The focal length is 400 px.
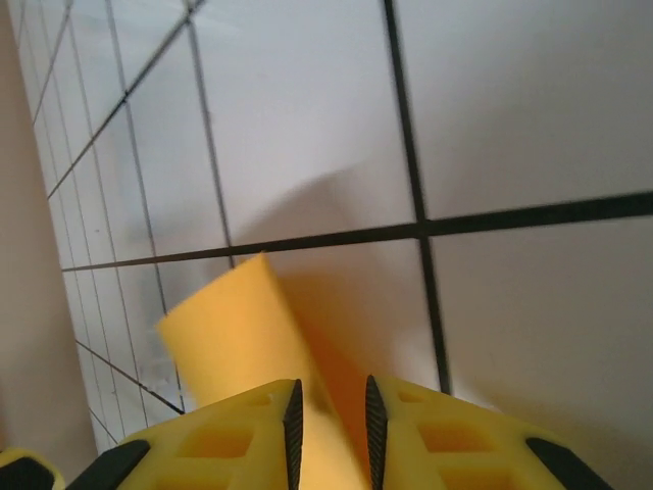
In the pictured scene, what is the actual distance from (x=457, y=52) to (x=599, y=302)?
56 mm

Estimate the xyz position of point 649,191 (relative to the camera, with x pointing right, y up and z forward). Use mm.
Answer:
(51, 9, 63)

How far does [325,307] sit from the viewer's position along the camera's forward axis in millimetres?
130

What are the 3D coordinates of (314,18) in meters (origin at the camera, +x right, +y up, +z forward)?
(-0.003, 0.065, 0.112)

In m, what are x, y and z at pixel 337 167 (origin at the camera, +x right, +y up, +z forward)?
(0.003, 0.023, 0.115)

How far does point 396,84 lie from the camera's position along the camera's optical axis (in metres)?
0.10

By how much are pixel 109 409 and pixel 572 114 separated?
20.63 inches

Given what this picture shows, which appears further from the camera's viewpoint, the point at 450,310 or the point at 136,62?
the point at 136,62

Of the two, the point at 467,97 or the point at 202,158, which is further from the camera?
the point at 202,158

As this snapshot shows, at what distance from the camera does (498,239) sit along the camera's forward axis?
0.08m

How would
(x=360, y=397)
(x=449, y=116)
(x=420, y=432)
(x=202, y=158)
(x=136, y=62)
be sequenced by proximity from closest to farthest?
(x=420, y=432), (x=449, y=116), (x=360, y=397), (x=202, y=158), (x=136, y=62)

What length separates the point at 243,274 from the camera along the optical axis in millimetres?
110

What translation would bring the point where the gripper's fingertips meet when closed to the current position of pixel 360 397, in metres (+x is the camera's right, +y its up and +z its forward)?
(0.009, -0.011, 0.030)

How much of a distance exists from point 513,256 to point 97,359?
0.50 metres

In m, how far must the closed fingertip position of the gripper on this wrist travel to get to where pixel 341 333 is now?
0.03

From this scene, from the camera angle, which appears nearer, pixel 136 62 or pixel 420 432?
pixel 420 432

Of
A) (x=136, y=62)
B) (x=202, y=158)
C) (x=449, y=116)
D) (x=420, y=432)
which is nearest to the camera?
(x=420, y=432)

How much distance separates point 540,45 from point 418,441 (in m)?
0.07

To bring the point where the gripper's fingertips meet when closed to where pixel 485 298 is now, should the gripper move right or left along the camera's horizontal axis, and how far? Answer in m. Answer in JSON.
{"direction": "right", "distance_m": 0.033}

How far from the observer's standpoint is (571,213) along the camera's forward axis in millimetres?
72

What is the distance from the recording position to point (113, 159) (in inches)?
11.12

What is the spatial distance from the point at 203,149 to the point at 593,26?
14.8 centimetres

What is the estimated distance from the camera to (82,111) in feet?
1.09

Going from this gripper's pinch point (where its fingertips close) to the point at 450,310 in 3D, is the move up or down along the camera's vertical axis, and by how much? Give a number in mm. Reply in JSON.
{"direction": "up", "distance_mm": 20}

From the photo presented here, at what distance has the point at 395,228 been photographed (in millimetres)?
103

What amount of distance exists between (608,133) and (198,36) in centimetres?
15.5

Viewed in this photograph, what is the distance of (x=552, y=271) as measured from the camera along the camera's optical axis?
0.08 m
